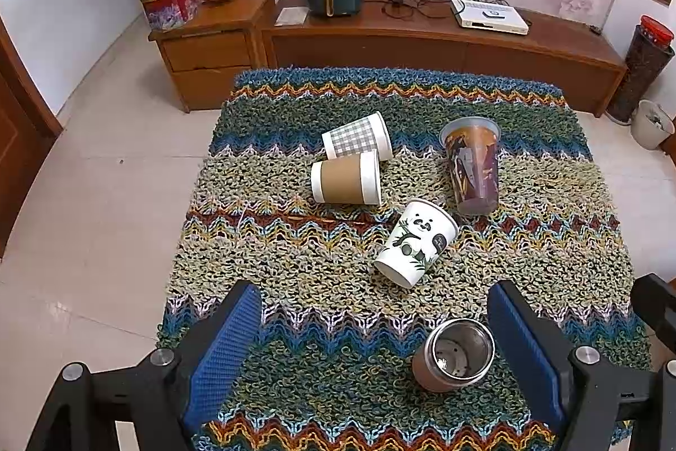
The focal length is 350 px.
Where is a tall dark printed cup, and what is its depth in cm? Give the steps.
Pixel: (471, 166)
Edge pixels: (470, 116), (470, 216)
Size in the image = 216 − 116 = 100 px
True size ≈ 13.0 cm
Depth = focal length × true size / size in the image = 350 × 13.0 / 100 = 45.5 cm
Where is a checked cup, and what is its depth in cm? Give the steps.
Pixel: (357, 136)
Edge pixels: (328, 157), (389, 133)
Size in the image = √((389 − 328)² + (157 − 133)²) = 66 px
True size ≈ 8.4 cm
Depth = focal length × true size / size in the image = 350 × 8.4 / 66 = 44.5 cm
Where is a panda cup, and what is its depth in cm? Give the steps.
Pixel: (416, 243)
Edge pixels: (394, 227), (435, 259)
Size in the image = √((435 − 394)² + (259 − 227)²) = 52 px
True size ≈ 5.6 cm
Depth = focal length × true size / size in the image = 350 × 5.6 / 52 = 37.7 cm
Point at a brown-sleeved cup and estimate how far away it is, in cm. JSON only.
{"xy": [346, 180], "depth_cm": 41.0}
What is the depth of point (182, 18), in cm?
111.0
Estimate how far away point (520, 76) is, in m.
1.42
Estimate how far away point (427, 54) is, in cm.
136.1
